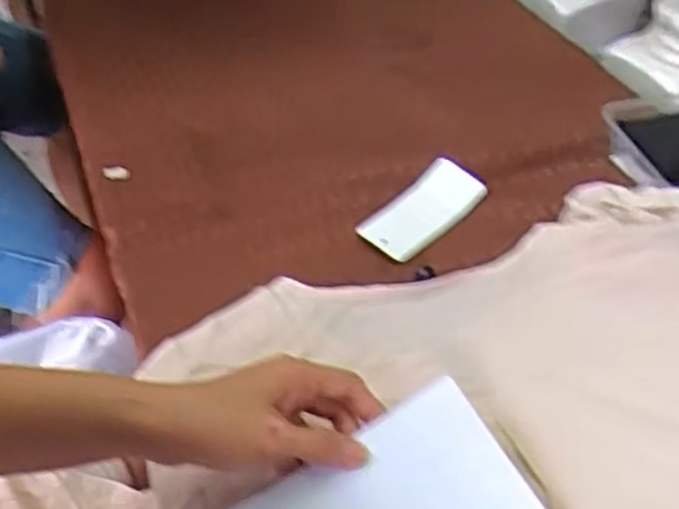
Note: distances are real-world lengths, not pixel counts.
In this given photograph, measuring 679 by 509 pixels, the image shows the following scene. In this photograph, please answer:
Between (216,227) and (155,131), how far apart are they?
0.16 meters

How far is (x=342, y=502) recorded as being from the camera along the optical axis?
1.450ft

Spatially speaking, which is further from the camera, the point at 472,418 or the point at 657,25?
the point at 657,25

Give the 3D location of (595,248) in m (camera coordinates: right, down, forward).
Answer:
(0.195, -0.004, 0.593)

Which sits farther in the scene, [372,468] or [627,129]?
[627,129]

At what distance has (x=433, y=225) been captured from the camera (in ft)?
2.09

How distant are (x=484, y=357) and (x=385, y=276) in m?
0.10

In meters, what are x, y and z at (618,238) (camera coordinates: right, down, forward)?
(0.213, -0.012, 0.595)

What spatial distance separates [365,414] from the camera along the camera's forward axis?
465 mm

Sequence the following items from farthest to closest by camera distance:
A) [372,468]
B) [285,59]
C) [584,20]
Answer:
1. [584,20]
2. [285,59]
3. [372,468]

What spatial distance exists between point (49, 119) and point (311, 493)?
0.85 m

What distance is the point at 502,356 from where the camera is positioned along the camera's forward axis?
1.782 ft

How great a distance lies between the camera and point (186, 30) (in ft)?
3.16

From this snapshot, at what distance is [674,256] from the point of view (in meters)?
0.58

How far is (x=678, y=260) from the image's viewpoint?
57.7 cm

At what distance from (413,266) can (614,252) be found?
15.2 cm

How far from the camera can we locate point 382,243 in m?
0.61

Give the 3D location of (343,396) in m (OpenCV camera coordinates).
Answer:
(0.002, 0.085, 0.458)

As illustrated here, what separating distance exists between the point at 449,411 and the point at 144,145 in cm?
40.6

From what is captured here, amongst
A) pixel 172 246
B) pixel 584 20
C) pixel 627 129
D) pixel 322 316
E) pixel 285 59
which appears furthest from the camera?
pixel 584 20

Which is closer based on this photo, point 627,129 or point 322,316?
point 322,316

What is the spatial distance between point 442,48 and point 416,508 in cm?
59.3

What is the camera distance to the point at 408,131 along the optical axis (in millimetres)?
909
